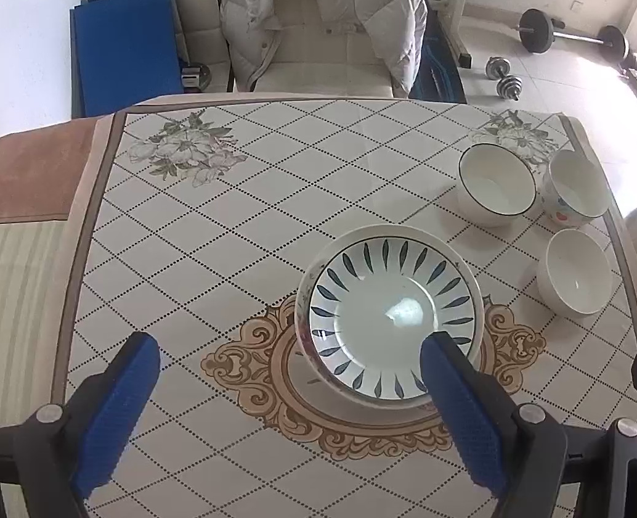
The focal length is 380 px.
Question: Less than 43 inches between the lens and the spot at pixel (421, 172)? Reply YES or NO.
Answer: YES

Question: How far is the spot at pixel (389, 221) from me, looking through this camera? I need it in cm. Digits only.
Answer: 46.1

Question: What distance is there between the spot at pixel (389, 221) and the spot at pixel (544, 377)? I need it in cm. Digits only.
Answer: 27.8

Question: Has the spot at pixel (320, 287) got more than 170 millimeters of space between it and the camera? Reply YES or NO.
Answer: YES

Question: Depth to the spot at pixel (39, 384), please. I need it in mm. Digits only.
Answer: 362

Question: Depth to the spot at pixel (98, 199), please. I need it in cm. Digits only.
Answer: 47.4

